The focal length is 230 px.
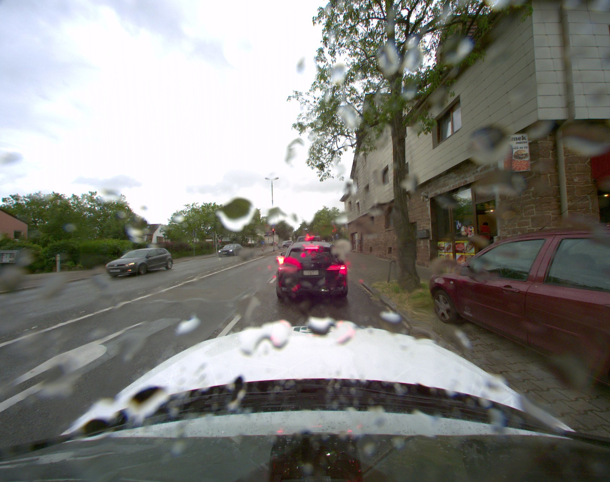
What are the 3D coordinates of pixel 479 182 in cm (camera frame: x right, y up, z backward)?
(538, 179, -724)

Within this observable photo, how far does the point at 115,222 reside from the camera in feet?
132

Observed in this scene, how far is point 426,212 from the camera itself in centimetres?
1007

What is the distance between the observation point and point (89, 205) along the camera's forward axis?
52254 mm

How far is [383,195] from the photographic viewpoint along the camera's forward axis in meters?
14.5

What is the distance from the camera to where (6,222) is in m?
33.0

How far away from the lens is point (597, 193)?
5509 millimetres

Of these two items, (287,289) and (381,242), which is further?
(381,242)

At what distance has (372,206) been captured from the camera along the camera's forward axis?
16901 mm

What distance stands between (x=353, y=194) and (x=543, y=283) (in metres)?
21.2

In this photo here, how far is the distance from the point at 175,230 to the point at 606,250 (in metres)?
61.9

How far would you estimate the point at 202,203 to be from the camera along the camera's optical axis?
187 ft

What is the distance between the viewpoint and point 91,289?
321 inches

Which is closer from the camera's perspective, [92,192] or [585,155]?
[585,155]

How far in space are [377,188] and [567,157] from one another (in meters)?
10.6

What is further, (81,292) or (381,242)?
(381,242)

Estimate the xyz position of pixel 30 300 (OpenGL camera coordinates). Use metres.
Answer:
(-8.40, -1.81, -6.87)

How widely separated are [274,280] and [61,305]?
587 cm

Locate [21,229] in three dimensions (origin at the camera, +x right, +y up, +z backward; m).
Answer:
(-43.83, 1.59, -34.77)

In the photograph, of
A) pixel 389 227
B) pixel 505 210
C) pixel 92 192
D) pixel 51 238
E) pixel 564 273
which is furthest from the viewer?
pixel 92 192

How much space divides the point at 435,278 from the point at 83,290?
11062 mm

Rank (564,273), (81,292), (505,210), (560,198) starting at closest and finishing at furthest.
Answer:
(564,273), (560,198), (505,210), (81,292)

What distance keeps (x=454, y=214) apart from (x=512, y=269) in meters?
6.92
